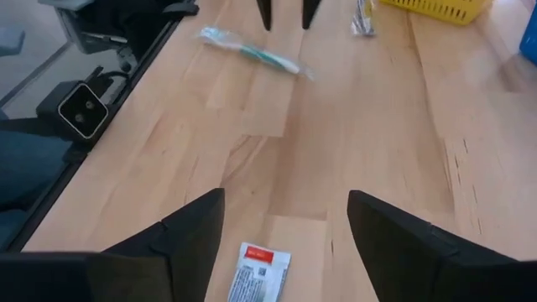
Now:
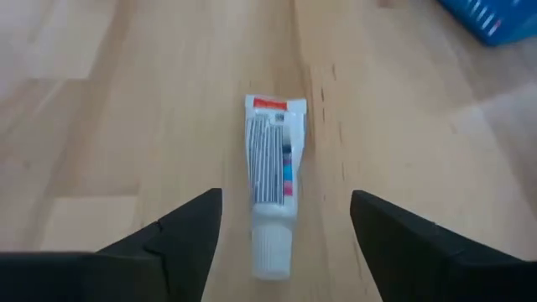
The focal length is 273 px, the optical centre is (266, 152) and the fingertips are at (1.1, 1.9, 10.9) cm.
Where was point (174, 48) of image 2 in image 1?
[338, 120]
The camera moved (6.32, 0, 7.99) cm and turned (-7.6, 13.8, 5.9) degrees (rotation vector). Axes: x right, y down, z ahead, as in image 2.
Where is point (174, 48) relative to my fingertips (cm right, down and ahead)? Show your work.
In image 1: (338, 120)
Lens distortion: small
Corrected for the turn = (338, 120) rotated by (7.6, -13.8, -5.9) degrees = (266, 80)
Disparity in x = 266 − 174 = 92 px
Pixels from centre = 266 − 266 = 0 px
Depth = (focal length × move right − pixels from centre × move ahead) / disparity = (273 × 6.32 − 0 × 7.99) / 92 = (1725.36 − 0) / 92 = 1725.36 / 92 = 18.8 cm
Right of the camera = (x − centre x) × depth / focal length = (174 − 266) × 18.8 / 273 = -6.3 cm
Down from the camera = (y − centre y) × depth / focal length = (48 − 152) × 18.8 / 273 = -7.2 cm
From the fingertips = (right, down, depth) − fingertips = (-6.3, -7.2, 18.8) − (1.1, 1.9, 10.9) = (-7.4, -9.1, 7.9) cm
Is that point where the fingertips would close? no
